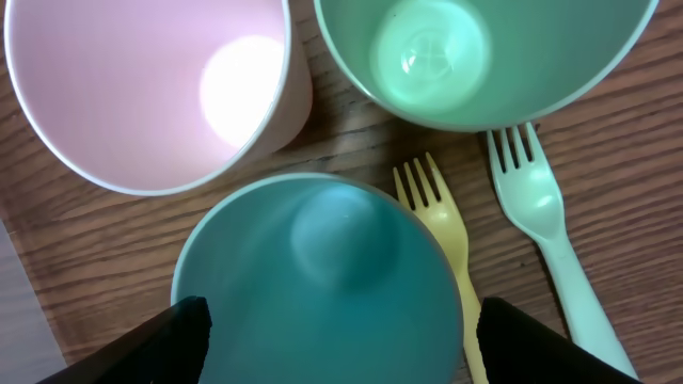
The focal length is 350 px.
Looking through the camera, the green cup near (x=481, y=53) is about 155 millimetres away.
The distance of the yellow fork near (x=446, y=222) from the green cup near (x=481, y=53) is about 78 millimetres.
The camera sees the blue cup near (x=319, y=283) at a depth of 162 millimetres.
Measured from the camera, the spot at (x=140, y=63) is 123 millimetres away.
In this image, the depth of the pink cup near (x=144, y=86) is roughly 126 millimetres.
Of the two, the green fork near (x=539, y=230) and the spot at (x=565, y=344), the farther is the green fork near (x=539, y=230).
